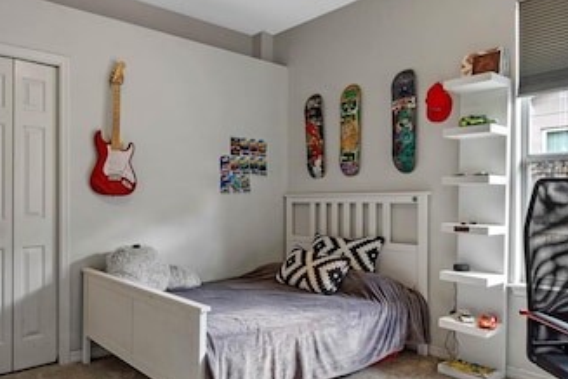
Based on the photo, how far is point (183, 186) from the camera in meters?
3.64

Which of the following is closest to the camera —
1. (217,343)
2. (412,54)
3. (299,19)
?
(217,343)

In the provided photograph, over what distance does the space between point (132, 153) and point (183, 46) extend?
3.23 feet

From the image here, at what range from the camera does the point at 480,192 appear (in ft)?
10.2

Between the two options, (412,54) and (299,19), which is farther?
(299,19)

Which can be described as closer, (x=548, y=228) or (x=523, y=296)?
(x=548, y=228)

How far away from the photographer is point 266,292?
3.20 metres

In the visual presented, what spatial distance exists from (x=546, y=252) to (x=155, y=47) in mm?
2829

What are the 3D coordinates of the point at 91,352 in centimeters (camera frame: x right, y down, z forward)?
(-131, 110, 307)

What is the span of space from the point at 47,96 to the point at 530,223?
283 centimetres

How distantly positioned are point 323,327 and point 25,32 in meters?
2.55

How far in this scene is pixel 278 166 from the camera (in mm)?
4394

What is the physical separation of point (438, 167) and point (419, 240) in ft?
1.70

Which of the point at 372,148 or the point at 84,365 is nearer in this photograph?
the point at 84,365

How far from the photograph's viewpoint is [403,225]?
352 centimetres

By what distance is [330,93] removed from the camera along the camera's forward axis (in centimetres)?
406

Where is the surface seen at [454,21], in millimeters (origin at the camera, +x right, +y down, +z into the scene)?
(1105, -1101, 3274)

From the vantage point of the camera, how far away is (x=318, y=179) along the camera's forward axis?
13.6 ft

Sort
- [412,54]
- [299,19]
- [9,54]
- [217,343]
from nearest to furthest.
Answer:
[217,343], [9,54], [412,54], [299,19]

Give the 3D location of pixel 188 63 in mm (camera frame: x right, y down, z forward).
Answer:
(-766, -987, 3710)

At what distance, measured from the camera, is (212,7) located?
3893mm

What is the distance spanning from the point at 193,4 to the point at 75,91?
4.22ft

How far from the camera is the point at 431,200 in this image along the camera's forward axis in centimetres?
337
